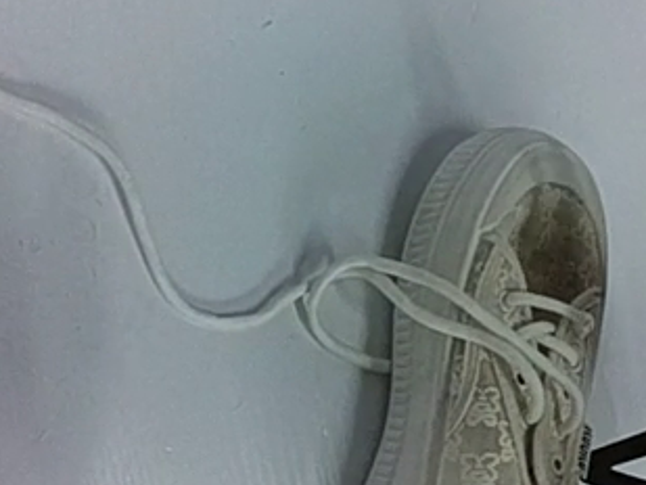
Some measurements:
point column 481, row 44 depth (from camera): 37.1 cm.
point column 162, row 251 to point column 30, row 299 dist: 5.4 cm.
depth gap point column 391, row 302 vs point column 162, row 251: 4.4 cm.
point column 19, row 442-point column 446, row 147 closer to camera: Point column 19, row 442.
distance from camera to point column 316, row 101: 31.2 cm.
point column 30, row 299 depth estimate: 23.8 cm.
